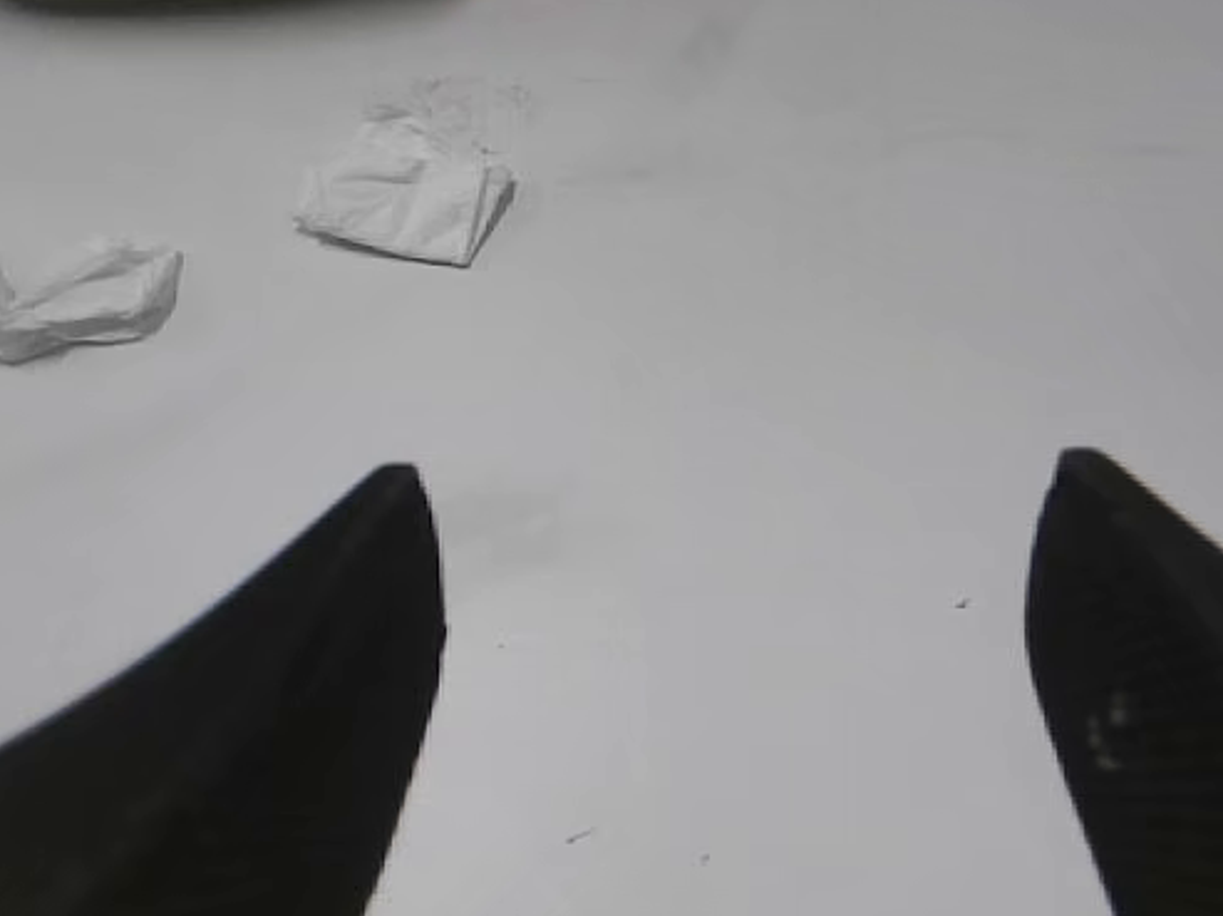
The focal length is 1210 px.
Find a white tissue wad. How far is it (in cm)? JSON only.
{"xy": [410, 194], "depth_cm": 42.4}
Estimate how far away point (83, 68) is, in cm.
47.9
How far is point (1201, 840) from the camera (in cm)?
8.5
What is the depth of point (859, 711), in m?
0.318
